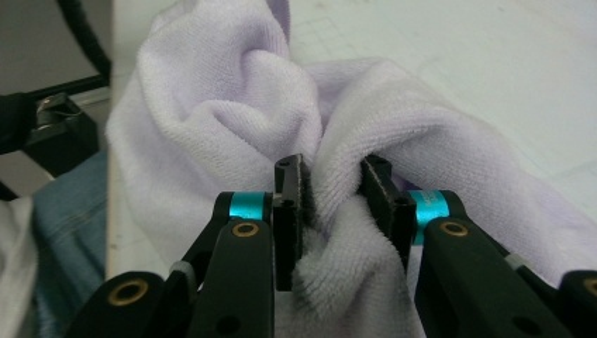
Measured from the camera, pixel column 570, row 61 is 270 mm away.
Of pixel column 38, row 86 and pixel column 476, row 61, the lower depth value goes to pixel column 476, row 61.
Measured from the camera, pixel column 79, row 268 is 307 mm away.
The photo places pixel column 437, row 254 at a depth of 65 mm.
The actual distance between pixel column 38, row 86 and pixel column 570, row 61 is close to 1693 mm.
